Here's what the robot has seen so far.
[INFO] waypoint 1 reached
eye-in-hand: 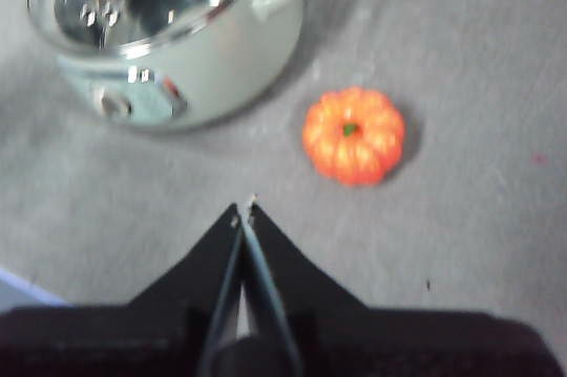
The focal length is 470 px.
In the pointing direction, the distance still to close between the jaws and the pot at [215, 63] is 270 millimetres.
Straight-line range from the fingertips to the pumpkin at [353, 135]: 255 millimetres.
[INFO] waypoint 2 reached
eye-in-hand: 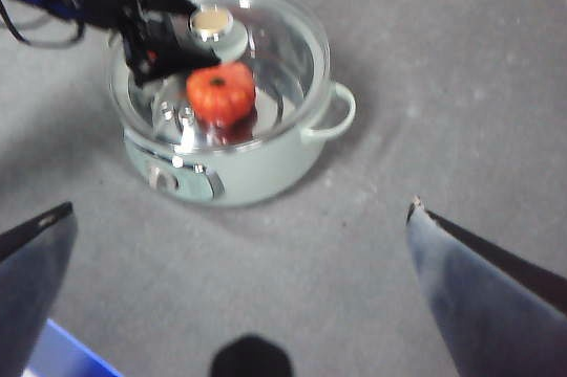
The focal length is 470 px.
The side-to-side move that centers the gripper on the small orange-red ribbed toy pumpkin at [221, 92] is 24 millimetres left.
